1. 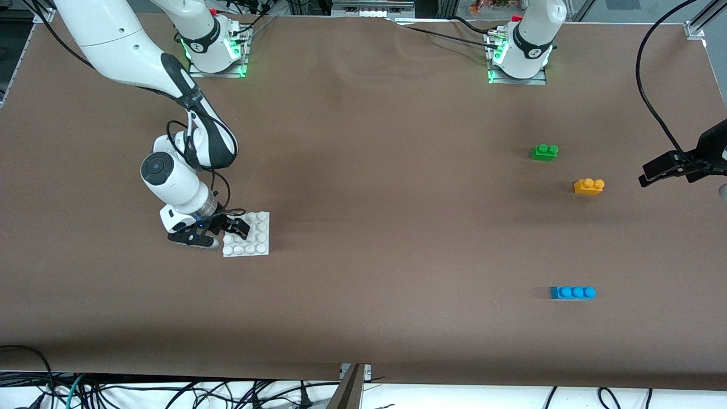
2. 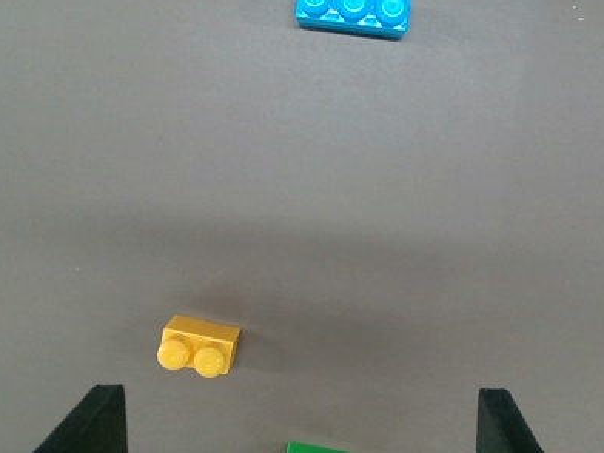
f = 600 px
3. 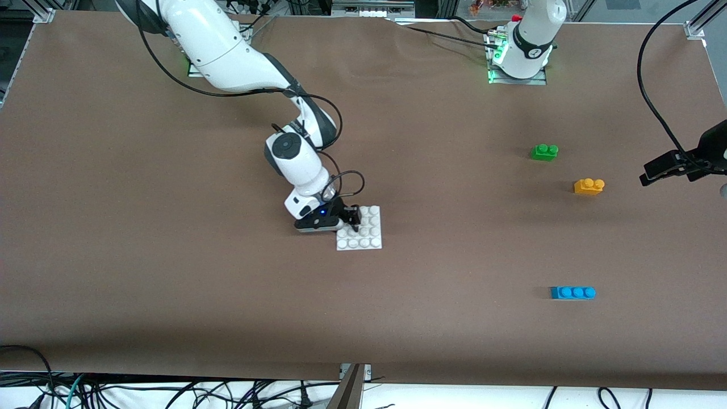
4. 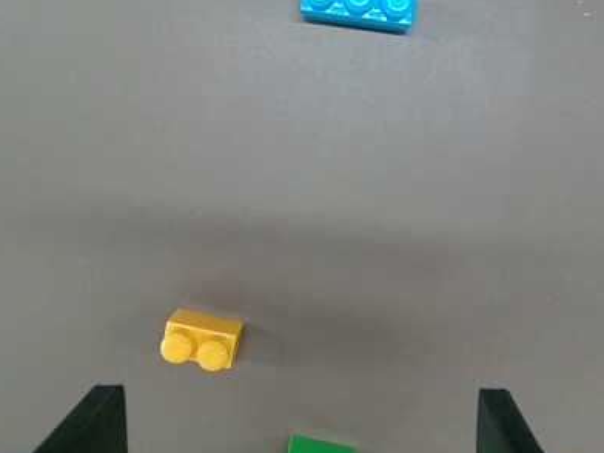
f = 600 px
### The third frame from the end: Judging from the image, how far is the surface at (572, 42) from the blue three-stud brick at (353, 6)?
0.210 m

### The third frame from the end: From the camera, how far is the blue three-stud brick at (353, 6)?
0.470 m

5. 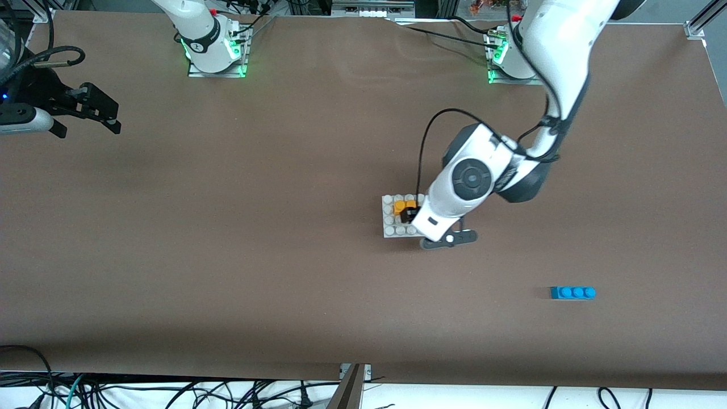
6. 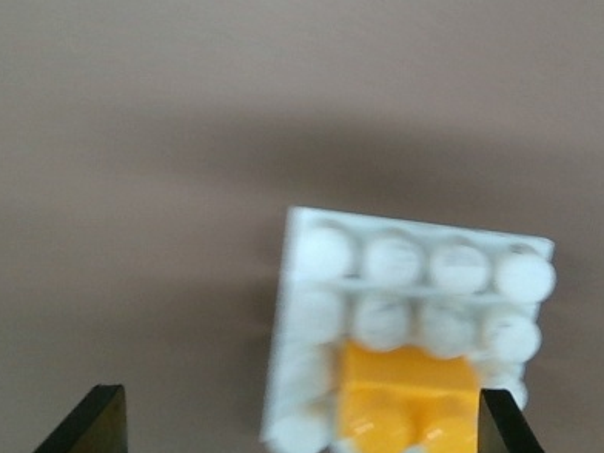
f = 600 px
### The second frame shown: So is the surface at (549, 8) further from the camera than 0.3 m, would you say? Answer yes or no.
yes

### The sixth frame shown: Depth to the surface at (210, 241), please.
0.299 m

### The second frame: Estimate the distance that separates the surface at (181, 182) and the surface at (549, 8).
0.372 m

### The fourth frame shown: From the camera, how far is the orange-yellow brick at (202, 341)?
0.535 m

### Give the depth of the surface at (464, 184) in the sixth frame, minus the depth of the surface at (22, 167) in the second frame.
-0.270 m

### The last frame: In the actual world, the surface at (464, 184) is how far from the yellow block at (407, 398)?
0.104 m

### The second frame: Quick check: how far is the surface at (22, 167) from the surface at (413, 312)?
0.385 m

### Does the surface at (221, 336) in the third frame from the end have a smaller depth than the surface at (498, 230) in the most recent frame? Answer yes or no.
no

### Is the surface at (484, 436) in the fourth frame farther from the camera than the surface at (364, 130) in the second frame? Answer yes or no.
no

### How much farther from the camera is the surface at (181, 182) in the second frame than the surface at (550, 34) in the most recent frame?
0.288 m

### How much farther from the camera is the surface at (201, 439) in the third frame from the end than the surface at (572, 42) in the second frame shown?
0.081 m

